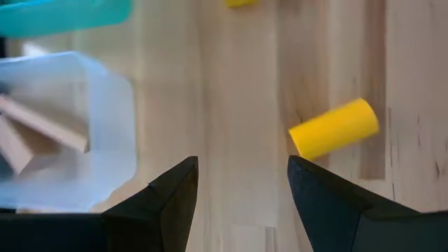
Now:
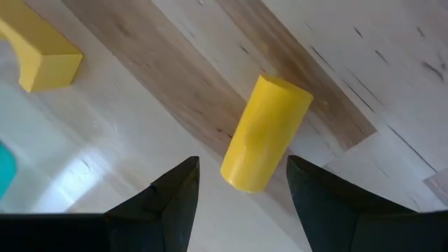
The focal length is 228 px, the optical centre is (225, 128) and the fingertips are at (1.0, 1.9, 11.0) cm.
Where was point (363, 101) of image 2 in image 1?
[391, 157]
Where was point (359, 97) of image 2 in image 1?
[390, 153]
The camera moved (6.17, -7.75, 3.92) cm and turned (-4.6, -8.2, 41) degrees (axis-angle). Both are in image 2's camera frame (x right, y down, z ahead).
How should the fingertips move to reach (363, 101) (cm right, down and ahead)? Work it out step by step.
Same point in image 1: (391, 157)
Lens distortion: small
With the camera's turn undone = (391, 157) rotated by (4.6, 8.2, -41) degrees = (415, -2)
Disparity in y = -2 - 101 = -103 px
Pixels from centre = -2 - 128 = -130 px
Depth = (focal length × move down - pixels from centre × move ahead) / disparity = (228 × (-7.75) - (-130) × 3.92) / (-103) = (-1767 - (-509.6)) / (-103) = -1257.4 / (-103) = 12.2 cm
Right of the camera = (x - centre x) × depth / focal length = (363 - 225) × 12.2 / 228 = 7.4 cm
Down from the camera = (y - centre y) × depth / focal length = (101 - 128) × 12.2 / 228 = -1.4 cm
Offset = (right, down, depth) - fingertips = (7.4, -1.4, 12.2) - (1.0, 1.9, 11.0) = (6.4, -3.3, 1.2) cm
Would closing now pinch that exact spot? no
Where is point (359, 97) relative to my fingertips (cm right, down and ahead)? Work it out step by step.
Same point in image 1: (390, 153)
Lens distortion: small
With the camera's turn undone = (390, 153) rotated by (4.6, 8.2, -41) degrees = (411, -4)
Disparity in y = -4 - 97 = -101 px
Pixels from centre = -4 - 128 = -132 px
Depth = (focal length × move down - pixels from centre × move ahead) / disparity = (228 × (-7.75) - (-132) × 3.92) / (-101) = (-1767 - (-517.44)) / (-101) = -1249.56 / (-101) = 12.4 cm
Right of the camera = (x - centre x) × depth / focal length = (359 - 225) × 12.4 / 228 = 7.3 cm
Down from the camera = (y - centre y) × depth / focal length = (97 - 128) × 12.4 / 228 = -1.7 cm
Offset = (right, down, depth) - fingertips = (7.3, -1.7, 12.4) - (1.0, 1.9, 11.0) = (6.3, -3.6, 1.4) cm
Would closing now pinch that exact spot? no
